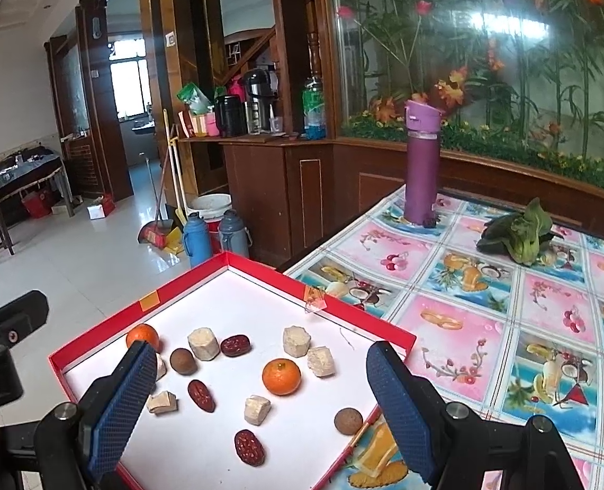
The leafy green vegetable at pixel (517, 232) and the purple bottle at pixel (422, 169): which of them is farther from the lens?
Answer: The purple bottle
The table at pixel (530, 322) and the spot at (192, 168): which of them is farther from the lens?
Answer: The spot at (192, 168)
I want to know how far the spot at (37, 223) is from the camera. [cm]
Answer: About 283.7cm
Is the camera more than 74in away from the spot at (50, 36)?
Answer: Yes
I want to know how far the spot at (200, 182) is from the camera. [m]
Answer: About 2.117m
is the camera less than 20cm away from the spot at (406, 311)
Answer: No
